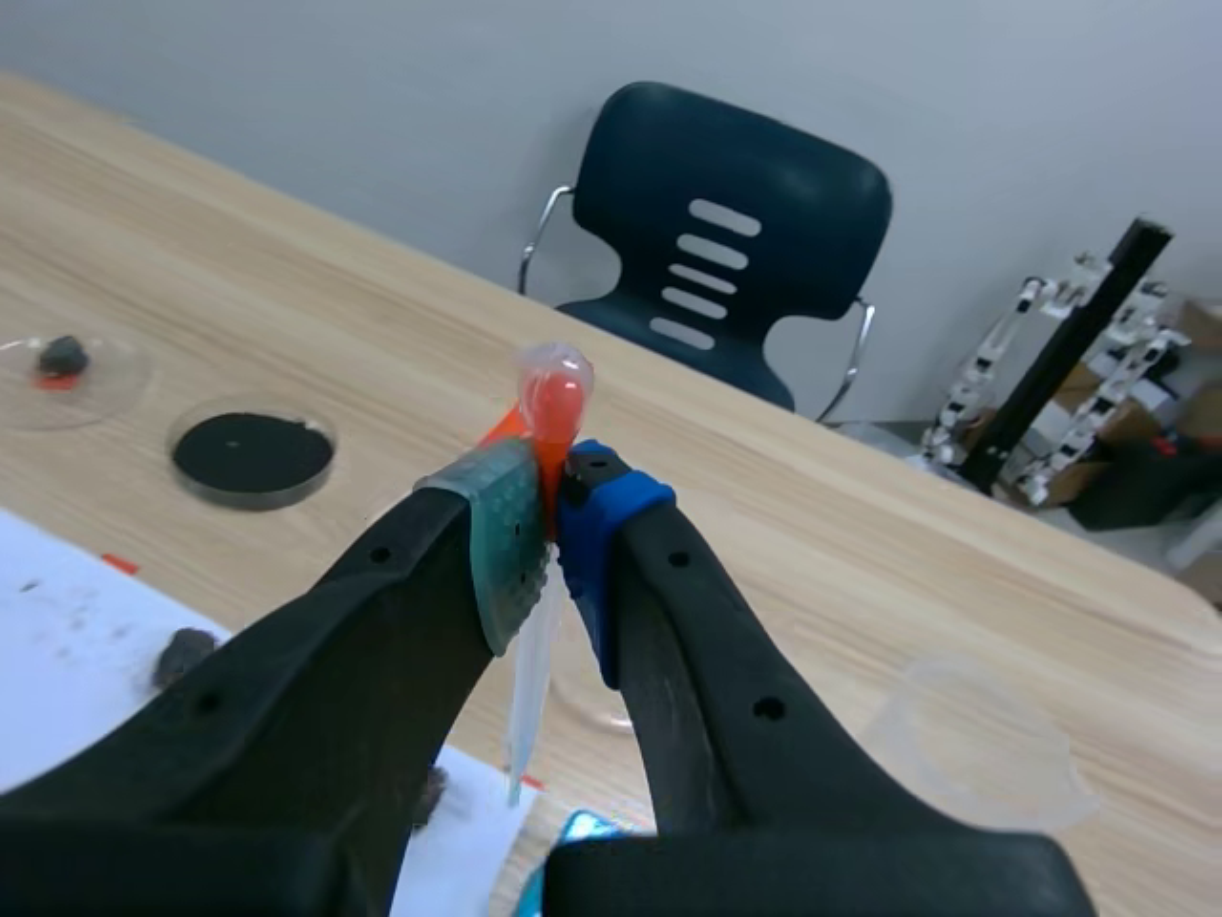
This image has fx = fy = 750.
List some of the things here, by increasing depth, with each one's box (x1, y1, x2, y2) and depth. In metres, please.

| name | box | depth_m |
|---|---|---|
| dark stone | [412, 766, 447, 827] | 0.304 |
| dark stone | [153, 629, 218, 690] | 0.316 |
| white paper sheet | [0, 510, 537, 917] | 0.326 |
| clear plastic cup | [552, 596, 634, 736] | 0.377 |
| petri dish | [166, 394, 338, 512] | 0.427 |
| dark stone | [38, 336, 90, 378] | 0.429 |
| petri dish | [0, 332, 153, 430] | 0.449 |
| dark blue chair | [517, 82, 892, 420] | 1.131 |
| cardboard box | [1058, 363, 1102, 392] | 1.851 |
| cardboard box | [1041, 458, 1109, 508] | 2.013 |

